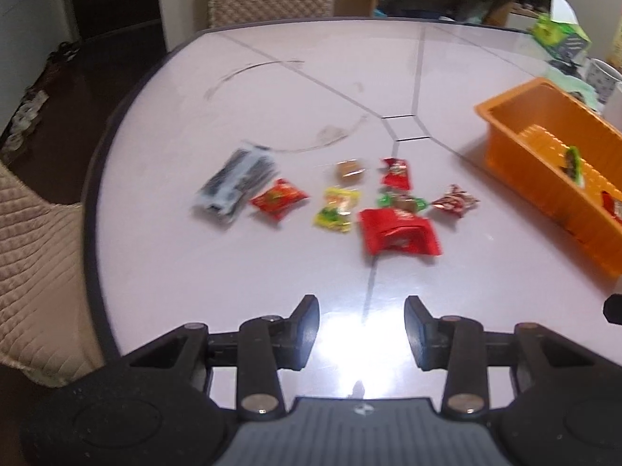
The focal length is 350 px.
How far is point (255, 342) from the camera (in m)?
0.085
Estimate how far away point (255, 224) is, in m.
0.308
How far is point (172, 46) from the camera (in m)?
1.214
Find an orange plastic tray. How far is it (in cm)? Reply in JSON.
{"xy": [534, 122], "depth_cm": 47.3}
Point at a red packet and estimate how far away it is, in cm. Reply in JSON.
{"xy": [387, 228], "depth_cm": 29.2}
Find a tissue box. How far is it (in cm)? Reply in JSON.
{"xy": [565, 41], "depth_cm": 63.0}
